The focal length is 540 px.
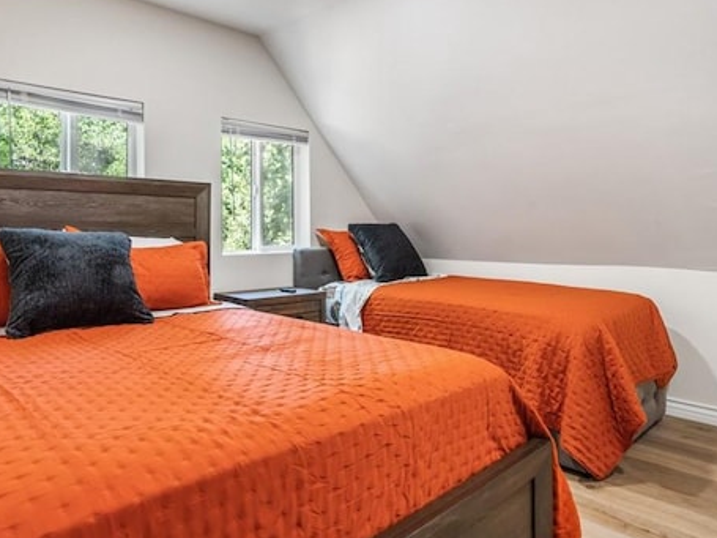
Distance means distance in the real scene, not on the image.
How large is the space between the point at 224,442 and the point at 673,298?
3.10 m

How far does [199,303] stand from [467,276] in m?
2.33

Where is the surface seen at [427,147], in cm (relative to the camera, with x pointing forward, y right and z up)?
(362, 46, 82)

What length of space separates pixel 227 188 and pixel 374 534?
284 centimetres

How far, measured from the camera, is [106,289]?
6.47ft

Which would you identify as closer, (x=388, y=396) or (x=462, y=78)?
(x=388, y=396)

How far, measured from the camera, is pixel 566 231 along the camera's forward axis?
3.55 m

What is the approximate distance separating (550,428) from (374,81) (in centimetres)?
227

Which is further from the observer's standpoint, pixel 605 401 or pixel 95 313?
pixel 605 401

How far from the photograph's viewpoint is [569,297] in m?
3.01

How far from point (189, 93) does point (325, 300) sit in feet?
5.13

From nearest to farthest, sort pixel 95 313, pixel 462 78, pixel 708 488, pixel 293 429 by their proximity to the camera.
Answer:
pixel 293 429 < pixel 95 313 < pixel 708 488 < pixel 462 78

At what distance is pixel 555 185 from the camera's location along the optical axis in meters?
3.33

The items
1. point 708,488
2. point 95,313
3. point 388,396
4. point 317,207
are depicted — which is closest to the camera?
point 388,396

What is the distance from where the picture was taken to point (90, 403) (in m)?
1.11

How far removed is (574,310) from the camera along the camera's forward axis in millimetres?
2630

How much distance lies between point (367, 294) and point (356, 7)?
170 cm

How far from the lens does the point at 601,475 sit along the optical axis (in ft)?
7.65

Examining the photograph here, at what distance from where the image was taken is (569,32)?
2581 millimetres

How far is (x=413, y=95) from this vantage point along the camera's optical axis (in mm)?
3349

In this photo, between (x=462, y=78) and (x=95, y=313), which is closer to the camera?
(x=95, y=313)

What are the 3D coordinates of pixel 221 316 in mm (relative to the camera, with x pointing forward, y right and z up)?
(2221, -571, -194)

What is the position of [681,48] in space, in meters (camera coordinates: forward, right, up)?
(2.38, 1.41, 0.97)
